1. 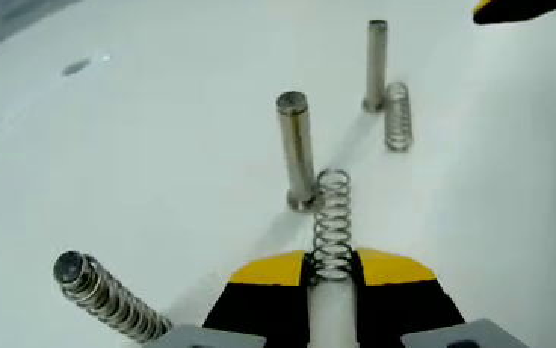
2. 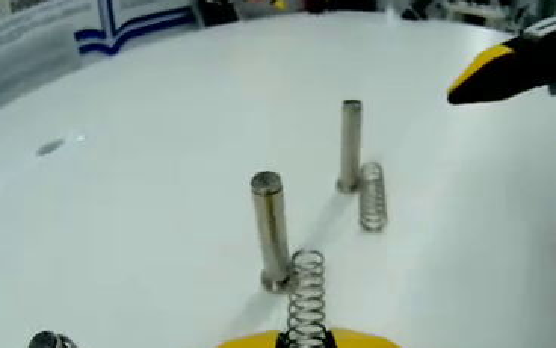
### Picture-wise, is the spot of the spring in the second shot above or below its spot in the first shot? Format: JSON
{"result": "below"}

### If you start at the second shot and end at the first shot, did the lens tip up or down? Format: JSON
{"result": "down"}

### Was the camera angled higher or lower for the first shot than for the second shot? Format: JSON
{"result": "lower"}

